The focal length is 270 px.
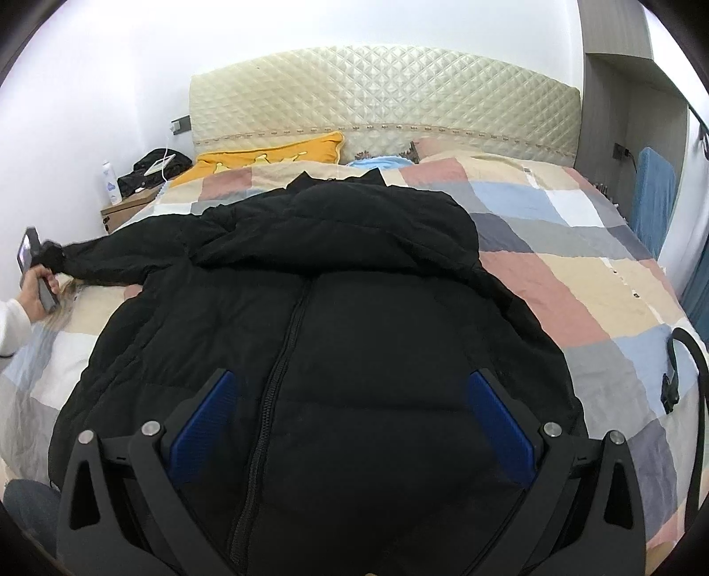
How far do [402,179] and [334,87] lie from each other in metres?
0.502

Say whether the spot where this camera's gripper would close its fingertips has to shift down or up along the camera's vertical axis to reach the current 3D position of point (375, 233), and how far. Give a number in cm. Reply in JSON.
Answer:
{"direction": "up", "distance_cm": 10.5}

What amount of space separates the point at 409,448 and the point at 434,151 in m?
0.903

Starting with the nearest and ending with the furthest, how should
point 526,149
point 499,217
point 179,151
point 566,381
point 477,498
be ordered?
1. point 477,498
2. point 566,381
3. point 499,217
4. point 526,149
5. point 179,151

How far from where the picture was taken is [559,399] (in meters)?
0.176

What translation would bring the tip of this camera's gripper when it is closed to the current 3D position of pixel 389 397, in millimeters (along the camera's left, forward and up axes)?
(-26, 59, -40)

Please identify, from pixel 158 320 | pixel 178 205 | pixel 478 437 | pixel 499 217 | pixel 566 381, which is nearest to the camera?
pixel 478 437

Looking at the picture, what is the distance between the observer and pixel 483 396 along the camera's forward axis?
94 mm

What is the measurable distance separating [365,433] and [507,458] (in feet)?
0.361

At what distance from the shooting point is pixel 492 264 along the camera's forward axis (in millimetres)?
419

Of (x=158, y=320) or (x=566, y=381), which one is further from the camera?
(x=158, y=320)

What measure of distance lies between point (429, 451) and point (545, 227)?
63.3 centimetres

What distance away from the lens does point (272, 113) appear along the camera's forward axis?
0.882 meters

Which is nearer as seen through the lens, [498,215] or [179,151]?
[498,215]

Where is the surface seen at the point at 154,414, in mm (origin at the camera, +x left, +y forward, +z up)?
(162, 164, -101)

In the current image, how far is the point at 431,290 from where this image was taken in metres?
0.307

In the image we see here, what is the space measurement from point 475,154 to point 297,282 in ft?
2.414

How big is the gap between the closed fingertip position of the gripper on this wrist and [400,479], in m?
0.082

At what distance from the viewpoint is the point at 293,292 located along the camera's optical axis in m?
0.309

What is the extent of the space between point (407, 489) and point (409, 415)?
0.056 metres

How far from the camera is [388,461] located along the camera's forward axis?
0.477 feet

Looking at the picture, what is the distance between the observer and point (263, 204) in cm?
36.4

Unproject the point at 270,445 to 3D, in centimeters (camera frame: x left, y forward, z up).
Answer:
(5.3, 15.4, -10.0)

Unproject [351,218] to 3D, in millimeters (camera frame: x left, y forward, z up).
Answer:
(0, 317, 88)

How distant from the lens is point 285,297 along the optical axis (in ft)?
0.978

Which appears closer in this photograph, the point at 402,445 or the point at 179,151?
the point at 402,445

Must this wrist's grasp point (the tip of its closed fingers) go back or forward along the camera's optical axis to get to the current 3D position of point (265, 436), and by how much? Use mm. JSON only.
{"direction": "forward", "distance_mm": 30}
